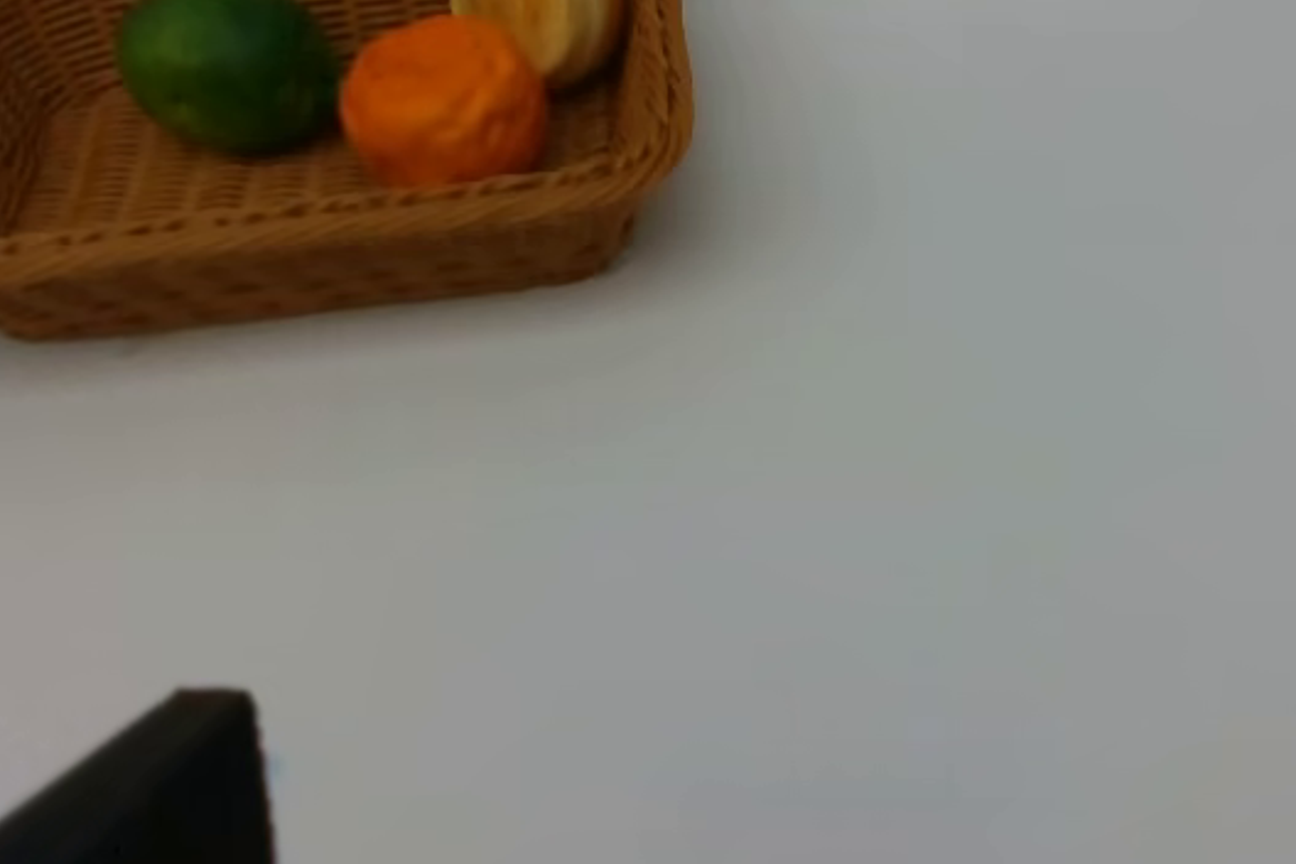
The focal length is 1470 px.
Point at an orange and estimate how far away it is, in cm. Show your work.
Pixel: (443, 94)
Endpoints: (342, 119), (542, 81)
Apparent size = √((542 − 342)² + (119 − 81)²) = 204 px
True size ≈ 7.5 cm
Depth = focal length × true size / apparent size = 1470 × 7.5 / 204 = 54.0 cm
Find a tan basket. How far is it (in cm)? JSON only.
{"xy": [60, 266], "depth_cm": 47.8}
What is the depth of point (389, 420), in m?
0.509
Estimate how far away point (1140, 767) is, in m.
0.396
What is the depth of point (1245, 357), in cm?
49.8
